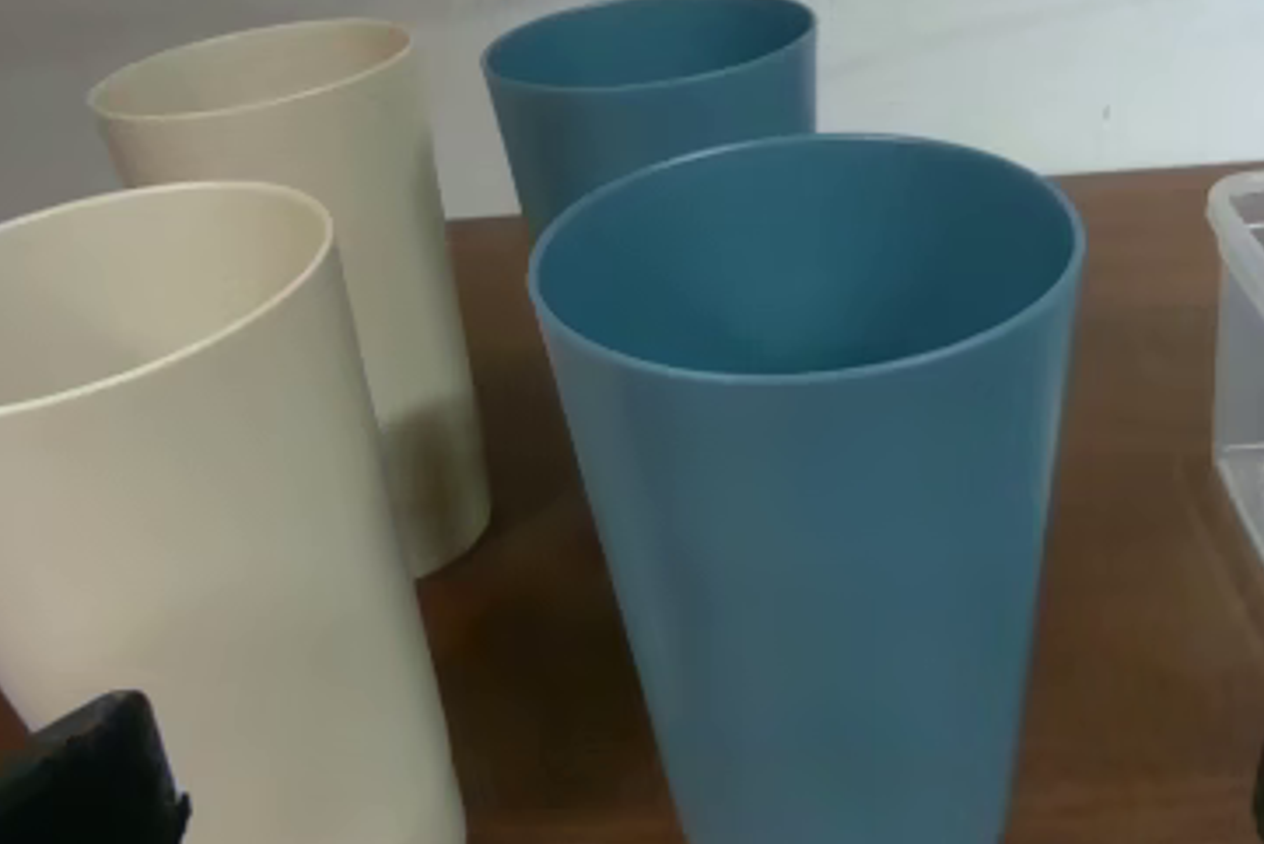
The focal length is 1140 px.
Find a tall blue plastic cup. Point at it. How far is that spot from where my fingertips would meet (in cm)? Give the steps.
Where the fingertips would meet: at (717, 748), depth ≈ 9.5 cm
Tall blue plastic cup: at (807, 288), depth ≈ 24.1 cm
Ahead = object depth - fingertip depth = 24.1 - 9.5 = 14.6 cm
Right of the fingertips ≈ 1.7 cm
Down from the fingertips ≈ -4.6 cm
Straight-line distance = √(ahead² + right² + down²) = √(14.6² + 1.7² + (-4.6)²) = 15.4 cm
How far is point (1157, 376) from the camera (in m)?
0.44
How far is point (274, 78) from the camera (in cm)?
35.6
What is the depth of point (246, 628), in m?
0.20
